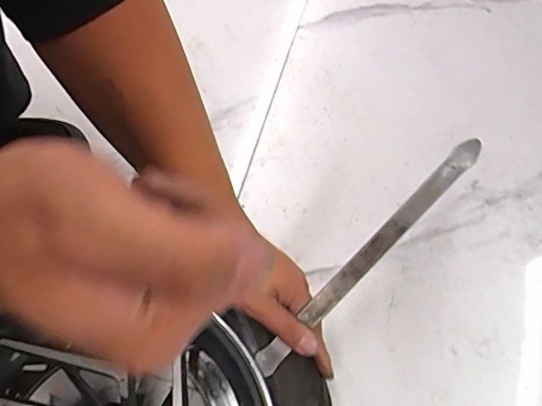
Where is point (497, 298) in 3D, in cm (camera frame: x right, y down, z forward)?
(26.0, 11.0, 53.4)

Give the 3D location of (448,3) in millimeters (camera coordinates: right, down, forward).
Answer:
(276, -310, 723)

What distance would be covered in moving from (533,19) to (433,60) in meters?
0.162

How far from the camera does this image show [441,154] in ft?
1.979

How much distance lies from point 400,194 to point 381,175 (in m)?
0.037

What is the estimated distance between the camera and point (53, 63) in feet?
1.123

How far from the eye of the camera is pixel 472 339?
1.682 feet

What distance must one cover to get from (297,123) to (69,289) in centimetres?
52.9

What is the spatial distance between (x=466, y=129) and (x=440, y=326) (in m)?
0.265

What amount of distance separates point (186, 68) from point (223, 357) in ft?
0.862

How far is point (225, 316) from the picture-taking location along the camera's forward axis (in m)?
0.434

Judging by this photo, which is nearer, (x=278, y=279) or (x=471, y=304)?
(x=278, y=279)

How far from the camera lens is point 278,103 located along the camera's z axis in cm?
64.6

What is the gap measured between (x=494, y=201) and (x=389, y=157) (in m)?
0.142

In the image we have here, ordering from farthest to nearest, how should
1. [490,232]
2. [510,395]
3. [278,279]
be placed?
[490,232] > [510,395] > [278,279]

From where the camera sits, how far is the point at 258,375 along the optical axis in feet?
1.366

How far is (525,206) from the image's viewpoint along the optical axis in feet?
1.912

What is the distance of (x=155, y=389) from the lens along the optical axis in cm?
48.6

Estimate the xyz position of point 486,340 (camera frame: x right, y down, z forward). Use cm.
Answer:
(23.8, 15.2, 51.3)

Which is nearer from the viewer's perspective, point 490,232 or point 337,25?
point 490,232

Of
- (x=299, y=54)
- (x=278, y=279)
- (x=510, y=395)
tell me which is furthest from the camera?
(x=299, y=54)

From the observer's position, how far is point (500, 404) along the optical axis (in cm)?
48.8

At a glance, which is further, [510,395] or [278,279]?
[510,395]
